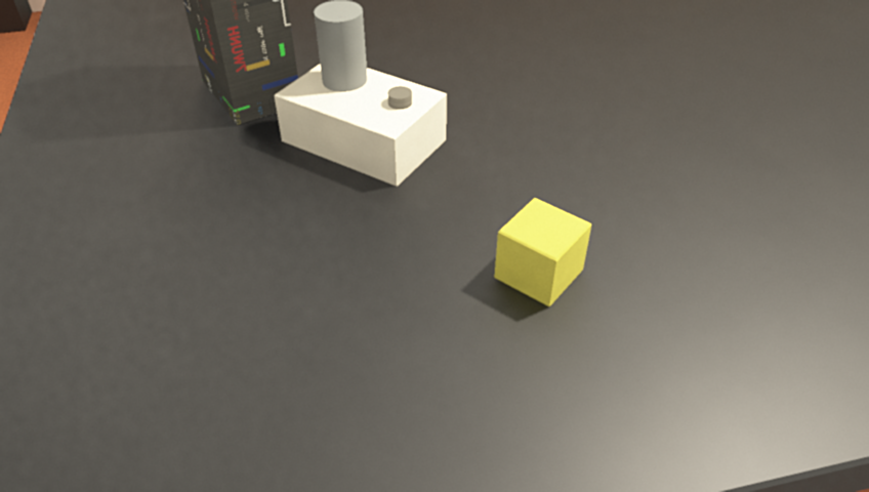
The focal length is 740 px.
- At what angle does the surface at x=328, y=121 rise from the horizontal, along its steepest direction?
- Approximately 89 deg
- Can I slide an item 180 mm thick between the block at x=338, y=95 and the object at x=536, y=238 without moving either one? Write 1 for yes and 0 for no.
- 0
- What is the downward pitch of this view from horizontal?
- Approximately 43 deg
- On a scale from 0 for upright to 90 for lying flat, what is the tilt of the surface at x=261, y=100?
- Approximately 0 deg
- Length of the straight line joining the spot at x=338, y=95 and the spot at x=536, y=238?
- Approximately 169 mm
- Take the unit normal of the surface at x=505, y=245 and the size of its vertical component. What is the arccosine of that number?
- Approximately 90 deg
